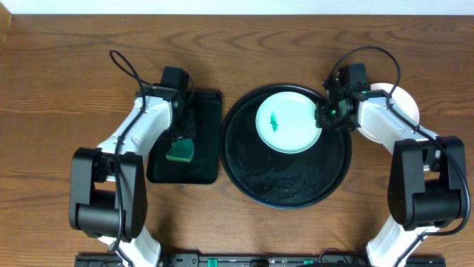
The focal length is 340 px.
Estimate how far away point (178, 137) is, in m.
0.81
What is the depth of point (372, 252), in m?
0.67
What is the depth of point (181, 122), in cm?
76.5
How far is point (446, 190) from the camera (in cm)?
48.8
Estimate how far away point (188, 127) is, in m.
0.82
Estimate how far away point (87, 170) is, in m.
0.46
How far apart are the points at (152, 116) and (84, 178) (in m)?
0.16
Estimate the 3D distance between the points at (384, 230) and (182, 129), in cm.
47.9
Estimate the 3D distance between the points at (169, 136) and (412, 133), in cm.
52.1
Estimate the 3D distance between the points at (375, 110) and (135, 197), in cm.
44.1
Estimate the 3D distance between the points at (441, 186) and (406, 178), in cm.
6.1
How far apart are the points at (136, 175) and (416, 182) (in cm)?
39.2
